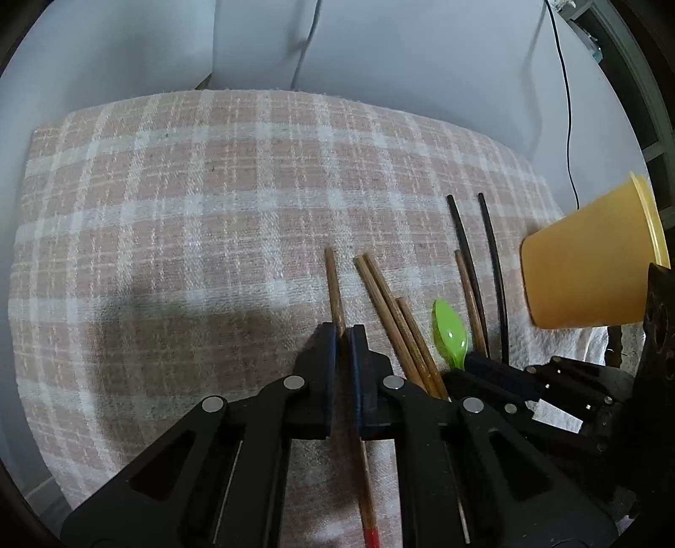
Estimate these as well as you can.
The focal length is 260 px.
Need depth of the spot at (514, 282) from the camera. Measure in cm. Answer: 16.5
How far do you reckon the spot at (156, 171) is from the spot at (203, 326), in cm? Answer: 8.1
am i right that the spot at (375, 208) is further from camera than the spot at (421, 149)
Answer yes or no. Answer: no
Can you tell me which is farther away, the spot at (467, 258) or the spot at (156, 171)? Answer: spot at (467, 258)
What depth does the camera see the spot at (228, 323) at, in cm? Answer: 9.9
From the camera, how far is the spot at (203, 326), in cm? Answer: 9.5
